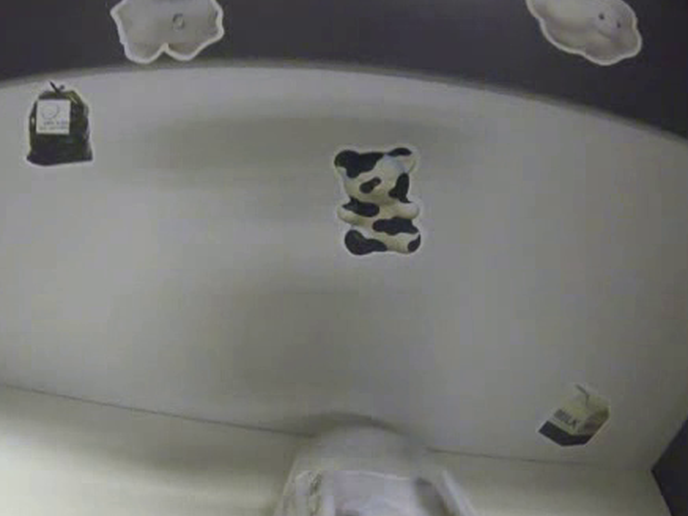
point [254, 250] depth estimate - 214 millimeters.
depth to point [682, 406] - 228 millimeters.
point [310, 63] depth from viewpoint - 182 millimeters.
estimated depth of point [49, 225] - 211 millimeters.
further back: point [282, 320] or point [517, 123] - Point [282, 320].
point-to-point distance point [310, 63]–point [682, 406] - 269 millimeters.
dist point [517, 123] to point [282, 320] - 141 millimeters.
